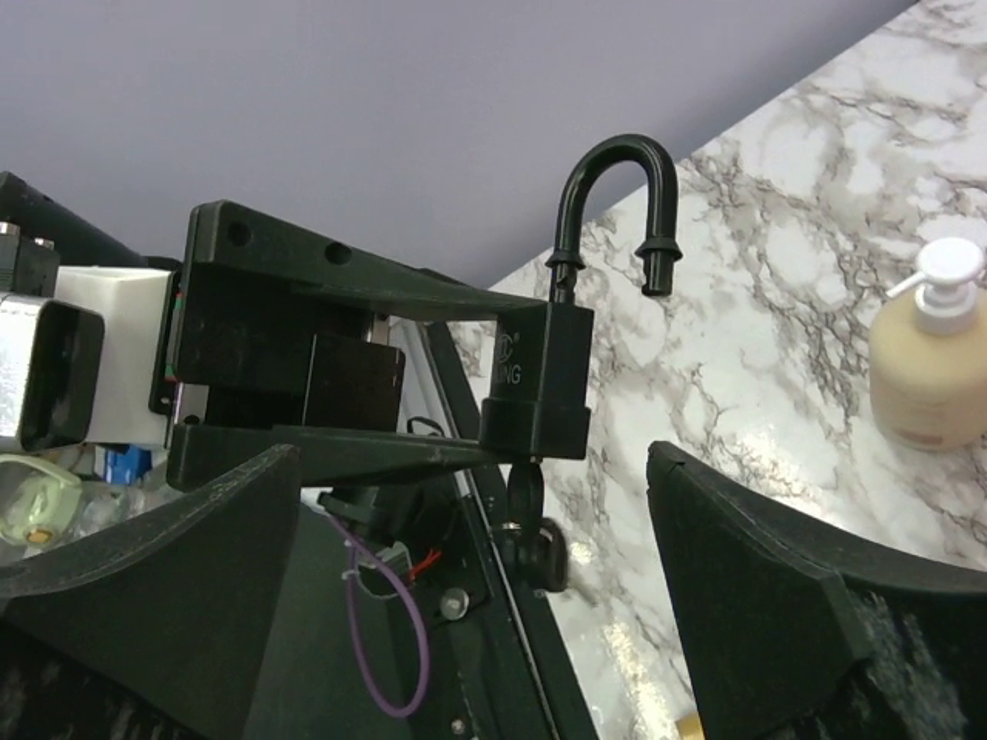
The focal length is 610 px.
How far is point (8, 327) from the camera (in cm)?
14.9
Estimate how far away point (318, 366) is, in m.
0.23
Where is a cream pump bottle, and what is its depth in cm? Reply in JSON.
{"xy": [930, 330], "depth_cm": 35.0}
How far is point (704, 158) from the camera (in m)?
0.68
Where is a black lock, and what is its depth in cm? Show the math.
Pixel: (535, 415)
Endpoints: (533, 457), (539, 306)
Size in the image = √((539 − 533)² + (457 − 306)²) = 151 px
Actual size ≈ 4.6 cm
Depth = focal length × actual size / size in the image = 610 × 4.6 / 151 = 18.6 cm
